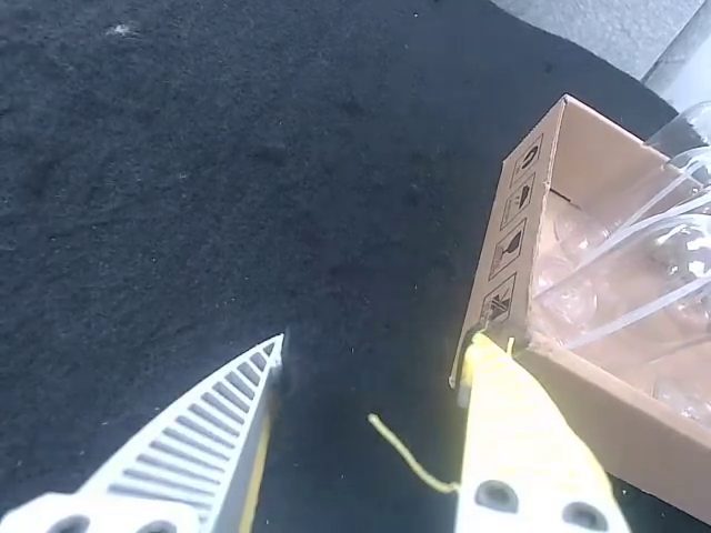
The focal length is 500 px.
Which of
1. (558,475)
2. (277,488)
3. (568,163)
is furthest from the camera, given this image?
(568,163)

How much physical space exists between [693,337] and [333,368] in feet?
0.680

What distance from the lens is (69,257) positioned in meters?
0.184

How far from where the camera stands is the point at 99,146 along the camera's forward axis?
21.1 cm

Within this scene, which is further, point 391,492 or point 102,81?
point 102,81

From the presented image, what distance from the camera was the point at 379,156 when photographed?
26.1 centimetres

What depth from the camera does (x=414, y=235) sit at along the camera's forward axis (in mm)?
242

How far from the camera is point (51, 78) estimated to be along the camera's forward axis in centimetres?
22.0

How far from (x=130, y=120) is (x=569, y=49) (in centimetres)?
32.4

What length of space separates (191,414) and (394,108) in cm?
23.1

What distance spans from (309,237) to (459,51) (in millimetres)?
191

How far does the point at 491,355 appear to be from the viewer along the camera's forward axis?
0.128 metres

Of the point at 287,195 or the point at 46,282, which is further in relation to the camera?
the point at 287,195

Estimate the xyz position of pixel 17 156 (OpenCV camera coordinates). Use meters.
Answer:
(-0.127, -0.040, 0.197)

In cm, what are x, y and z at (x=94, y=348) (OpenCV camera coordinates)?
(-8.4, 3.0, 17.2)

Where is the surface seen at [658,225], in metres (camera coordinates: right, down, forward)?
(0.107, -0.011, 0.172)

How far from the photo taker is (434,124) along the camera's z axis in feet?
0.944

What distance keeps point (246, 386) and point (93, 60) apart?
200mm

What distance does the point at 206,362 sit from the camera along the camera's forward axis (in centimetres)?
18.1

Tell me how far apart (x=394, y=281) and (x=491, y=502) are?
0.146 m

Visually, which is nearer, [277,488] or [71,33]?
[277,488]

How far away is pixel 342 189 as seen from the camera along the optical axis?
24.2 centimetres

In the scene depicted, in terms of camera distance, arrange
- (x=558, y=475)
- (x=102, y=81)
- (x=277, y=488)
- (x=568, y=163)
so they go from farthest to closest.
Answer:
(x=568, y=163) → (x=102, y=81) → (x=277, y=488) → (x=558, y=475)
